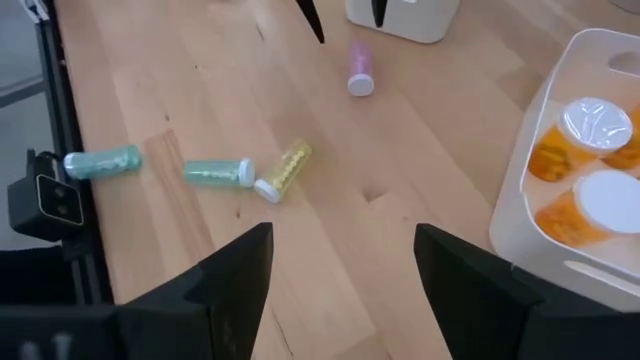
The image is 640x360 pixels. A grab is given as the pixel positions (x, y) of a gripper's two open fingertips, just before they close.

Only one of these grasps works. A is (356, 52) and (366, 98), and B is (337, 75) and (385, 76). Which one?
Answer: B

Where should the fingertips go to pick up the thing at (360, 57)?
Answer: [[337, 71], [384, 75]]

